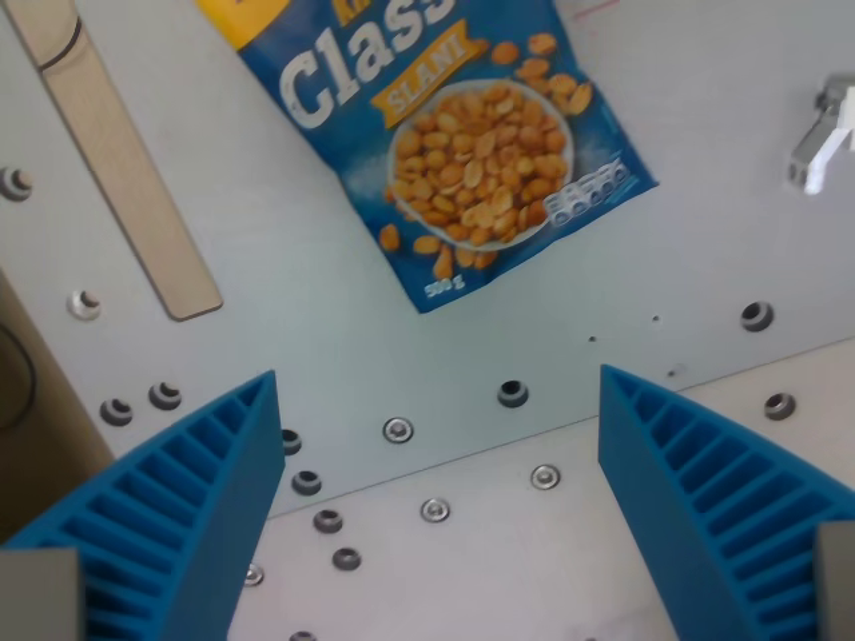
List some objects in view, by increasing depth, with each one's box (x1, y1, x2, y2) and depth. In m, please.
blue peanut bag: [198, 0, 656, 312]; 0.374 m
wooden stick: [5, 0, 223, 320]; 0.390 m
metal bracket: [788, 75, 855, 195]; 0.401 m

